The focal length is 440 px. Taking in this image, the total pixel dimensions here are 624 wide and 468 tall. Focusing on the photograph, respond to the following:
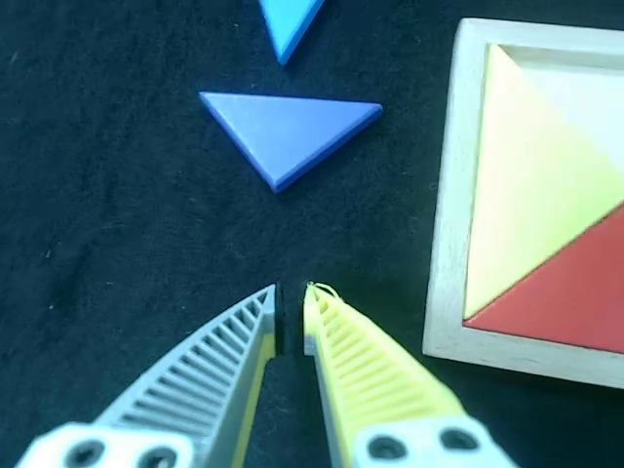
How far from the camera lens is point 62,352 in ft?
0.494

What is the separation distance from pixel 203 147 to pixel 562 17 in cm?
14.0

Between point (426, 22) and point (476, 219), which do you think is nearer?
point (476, 219)

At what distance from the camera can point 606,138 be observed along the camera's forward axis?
151 millimetres

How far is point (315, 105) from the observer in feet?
0.503

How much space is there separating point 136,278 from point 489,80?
5.56 inches

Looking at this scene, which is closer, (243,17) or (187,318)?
(187,318)

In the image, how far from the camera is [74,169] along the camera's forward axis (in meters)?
0.166

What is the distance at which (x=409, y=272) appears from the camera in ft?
0.480

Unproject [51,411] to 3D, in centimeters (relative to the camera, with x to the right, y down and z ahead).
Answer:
(-8.2, 6.0, 14.6)

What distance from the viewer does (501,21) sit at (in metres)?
0.161

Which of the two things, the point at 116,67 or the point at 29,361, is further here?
the point at 116,67

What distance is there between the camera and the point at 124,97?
0.561 feet

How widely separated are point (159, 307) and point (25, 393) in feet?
0.172

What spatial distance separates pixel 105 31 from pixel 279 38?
7.3cm

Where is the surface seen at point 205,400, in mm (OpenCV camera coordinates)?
(-18, 33, 86)

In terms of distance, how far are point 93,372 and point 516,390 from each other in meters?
0.135

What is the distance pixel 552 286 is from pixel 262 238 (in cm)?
9.3

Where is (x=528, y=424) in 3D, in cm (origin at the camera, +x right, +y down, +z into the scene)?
(6.8, 5.9, 13.3)

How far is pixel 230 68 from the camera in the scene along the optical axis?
0.557 feet

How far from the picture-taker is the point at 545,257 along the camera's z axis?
0.460 feet
